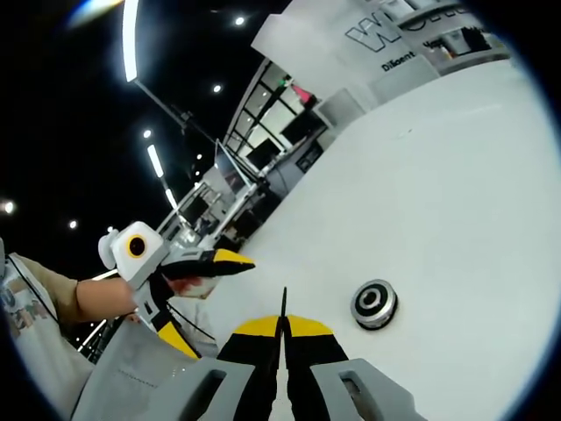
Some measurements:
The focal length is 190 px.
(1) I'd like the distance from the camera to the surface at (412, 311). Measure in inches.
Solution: 4.4 in
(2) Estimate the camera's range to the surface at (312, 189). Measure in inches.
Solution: 21.4 in
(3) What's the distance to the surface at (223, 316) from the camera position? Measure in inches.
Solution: 13.9 in
